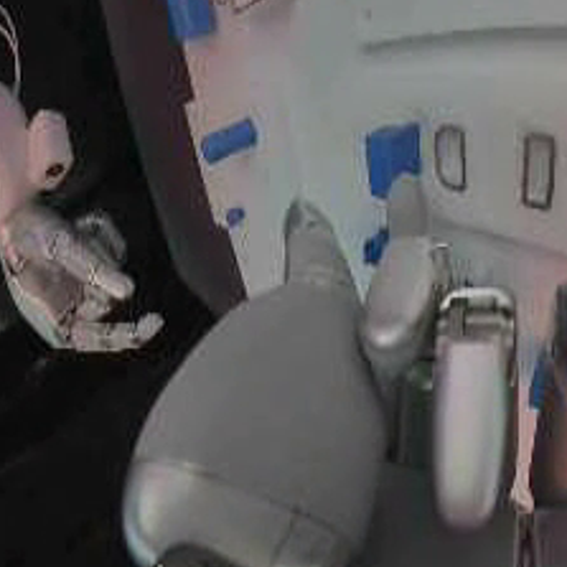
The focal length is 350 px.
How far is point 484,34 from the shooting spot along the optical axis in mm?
97

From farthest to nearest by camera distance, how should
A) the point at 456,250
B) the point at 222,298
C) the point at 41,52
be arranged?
the point at 41,52 > the point at 222,298 > the point at 456,250

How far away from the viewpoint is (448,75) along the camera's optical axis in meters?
0.114

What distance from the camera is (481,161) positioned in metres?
0.116

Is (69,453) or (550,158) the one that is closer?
(550,158)

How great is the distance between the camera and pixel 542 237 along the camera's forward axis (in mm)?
106

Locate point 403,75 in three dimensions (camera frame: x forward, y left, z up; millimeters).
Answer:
(130, -49, 72)

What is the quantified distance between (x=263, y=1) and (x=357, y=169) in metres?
0.094

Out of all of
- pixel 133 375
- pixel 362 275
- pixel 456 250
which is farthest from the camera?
pixel 133 375

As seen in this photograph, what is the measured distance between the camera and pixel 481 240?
0.134 meters

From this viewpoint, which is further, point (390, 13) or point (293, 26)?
point (293, 26)

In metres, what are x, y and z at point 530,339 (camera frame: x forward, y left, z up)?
(0.133, -0.113, -0.023)

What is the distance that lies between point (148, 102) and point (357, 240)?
1.183 ft

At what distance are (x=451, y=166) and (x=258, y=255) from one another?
20.8 cm

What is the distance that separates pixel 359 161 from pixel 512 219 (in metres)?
0.081

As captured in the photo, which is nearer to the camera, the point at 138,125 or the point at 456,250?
the point at 456,250

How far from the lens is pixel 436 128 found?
0.416 ft

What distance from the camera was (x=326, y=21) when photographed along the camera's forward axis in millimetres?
151

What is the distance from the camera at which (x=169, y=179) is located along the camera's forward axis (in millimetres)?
464

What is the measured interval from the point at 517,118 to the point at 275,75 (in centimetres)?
14.3

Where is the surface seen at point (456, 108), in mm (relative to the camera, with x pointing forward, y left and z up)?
(116, -66, 55)

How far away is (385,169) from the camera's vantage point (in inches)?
5.01

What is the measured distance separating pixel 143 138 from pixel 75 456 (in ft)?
2.635
